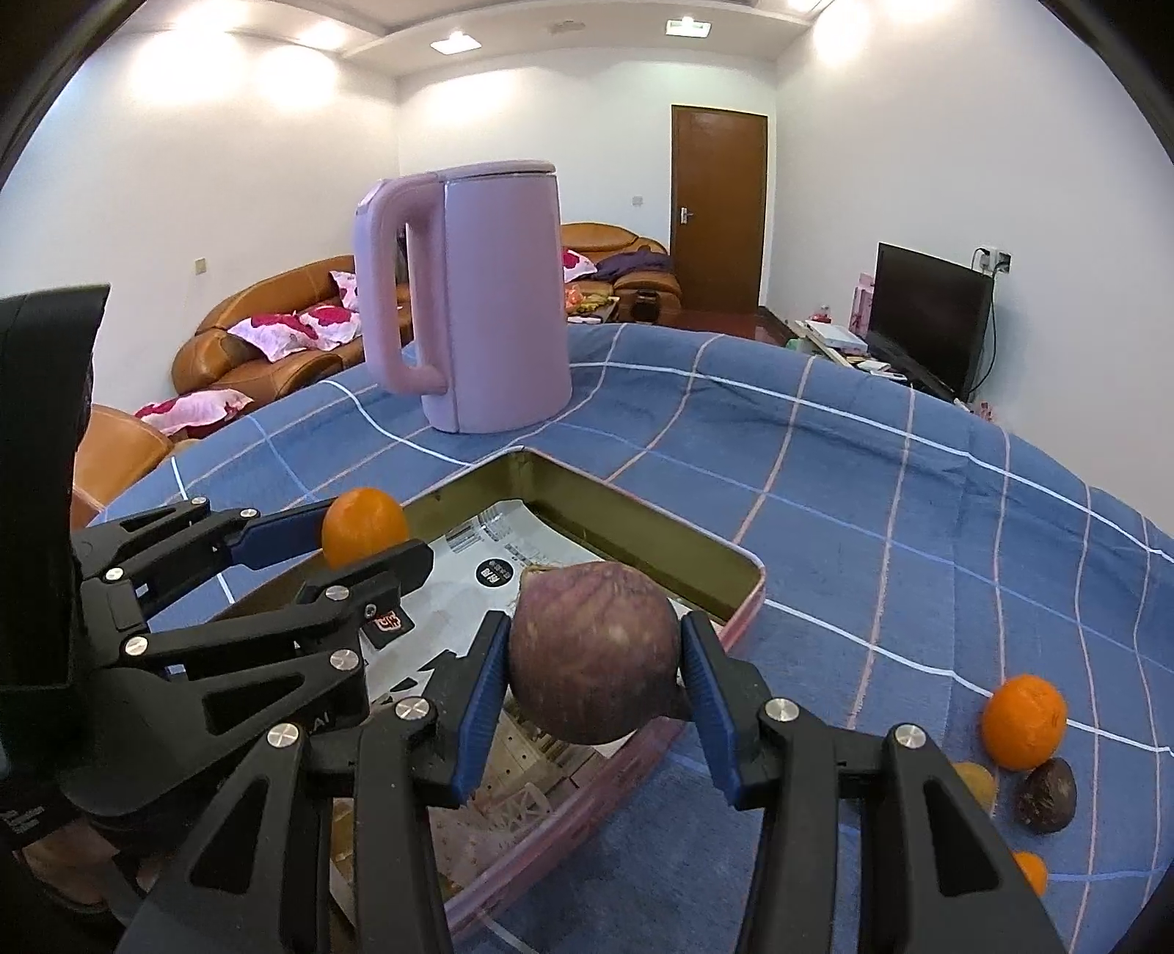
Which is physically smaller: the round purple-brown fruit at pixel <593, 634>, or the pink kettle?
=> The round purple-brown fruit
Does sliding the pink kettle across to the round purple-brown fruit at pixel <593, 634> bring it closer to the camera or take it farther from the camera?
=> Closer
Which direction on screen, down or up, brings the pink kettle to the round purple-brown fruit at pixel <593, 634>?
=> Down
